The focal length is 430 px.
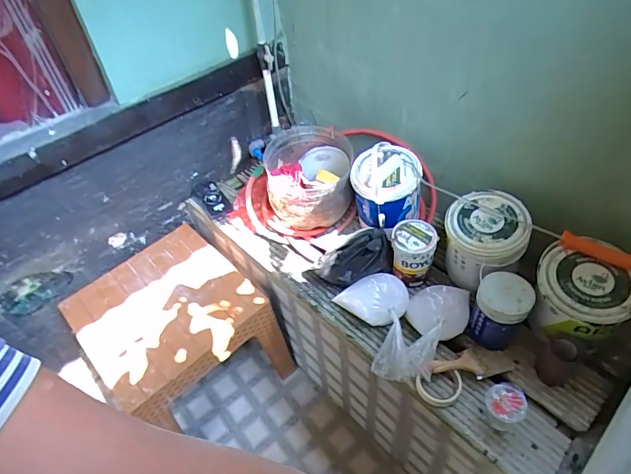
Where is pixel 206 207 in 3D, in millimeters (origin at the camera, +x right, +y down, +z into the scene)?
(-332, -88, 1299)

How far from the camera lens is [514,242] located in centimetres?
93.0

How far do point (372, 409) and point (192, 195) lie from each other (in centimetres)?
85.7

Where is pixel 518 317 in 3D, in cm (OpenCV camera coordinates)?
(41.7, 16.6, 87.8)

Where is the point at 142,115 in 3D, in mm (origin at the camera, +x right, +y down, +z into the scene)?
(-432, -304, 1069)

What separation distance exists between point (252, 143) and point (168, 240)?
0.414 metres

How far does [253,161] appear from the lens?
143.4 centimetres

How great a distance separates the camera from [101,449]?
21.5 cm

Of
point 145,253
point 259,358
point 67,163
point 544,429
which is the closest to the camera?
point 544,429

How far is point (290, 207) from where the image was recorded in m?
1.161

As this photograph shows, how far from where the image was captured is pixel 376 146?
1152 mm

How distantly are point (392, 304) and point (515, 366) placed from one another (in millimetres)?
299

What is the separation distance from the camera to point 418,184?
1.120m

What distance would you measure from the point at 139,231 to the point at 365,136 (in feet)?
2.439

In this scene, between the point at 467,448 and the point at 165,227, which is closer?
the point at 467,448

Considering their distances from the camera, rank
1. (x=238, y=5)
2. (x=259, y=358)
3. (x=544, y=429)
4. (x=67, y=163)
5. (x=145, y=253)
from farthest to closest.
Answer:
1. (x=259, y=358)
2. (x=145, y=253)
3. (x=238, y=5)
4. (x=67, y=163)
5. (x=544, y=429)

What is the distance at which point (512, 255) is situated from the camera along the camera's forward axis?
3.085 feet

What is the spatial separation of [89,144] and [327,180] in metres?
0.589

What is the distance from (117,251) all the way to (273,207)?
50.7 centimetres

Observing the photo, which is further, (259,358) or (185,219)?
(259,358)

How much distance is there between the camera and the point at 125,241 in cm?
129.7

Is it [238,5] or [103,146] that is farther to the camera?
[238,5]

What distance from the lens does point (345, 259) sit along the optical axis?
1088 mm
